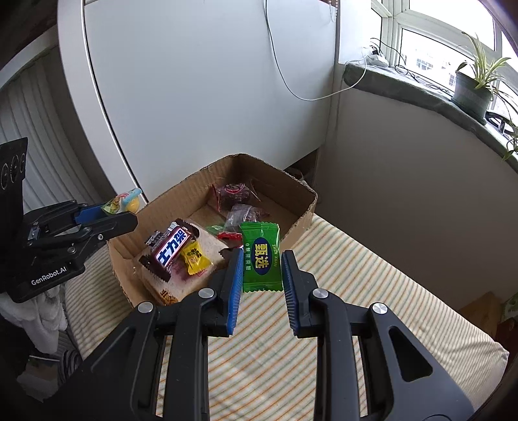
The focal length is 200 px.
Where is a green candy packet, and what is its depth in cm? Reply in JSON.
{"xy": [261, 257], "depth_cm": 11.6}
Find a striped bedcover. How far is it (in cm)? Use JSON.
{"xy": [372, 283], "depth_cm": 22.3}
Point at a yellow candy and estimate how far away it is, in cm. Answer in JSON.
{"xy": [193, 259], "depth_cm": 20.7}
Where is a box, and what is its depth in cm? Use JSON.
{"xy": [298, 227], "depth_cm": 23.1}
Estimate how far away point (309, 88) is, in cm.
48.1
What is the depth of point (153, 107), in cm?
25.3
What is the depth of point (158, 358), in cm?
4.8
